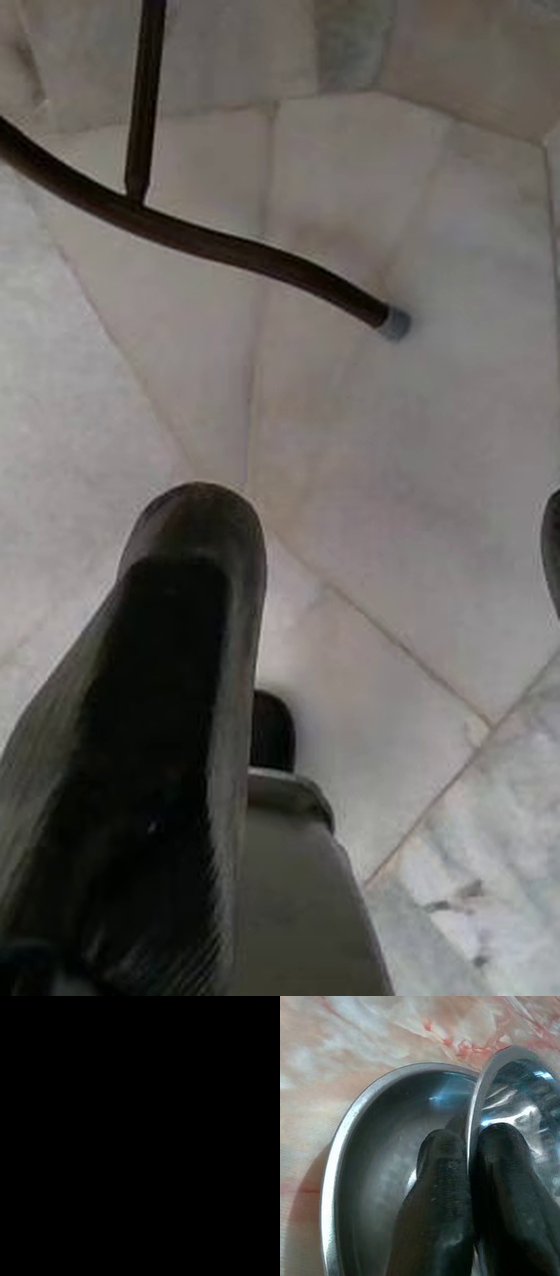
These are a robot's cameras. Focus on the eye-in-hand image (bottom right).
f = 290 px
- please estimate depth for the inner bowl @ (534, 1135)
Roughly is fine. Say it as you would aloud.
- nineteen centimetres
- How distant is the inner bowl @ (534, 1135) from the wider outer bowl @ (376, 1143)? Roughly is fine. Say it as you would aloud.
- eleven centimetres
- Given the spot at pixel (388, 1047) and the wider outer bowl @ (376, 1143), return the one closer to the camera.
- the wider outer bowl @ (376, 1143)
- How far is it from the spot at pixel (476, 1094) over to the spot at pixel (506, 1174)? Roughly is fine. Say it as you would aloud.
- four centimetres
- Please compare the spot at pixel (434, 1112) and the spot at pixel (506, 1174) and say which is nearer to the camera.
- the spot at pixel (506, 1174)
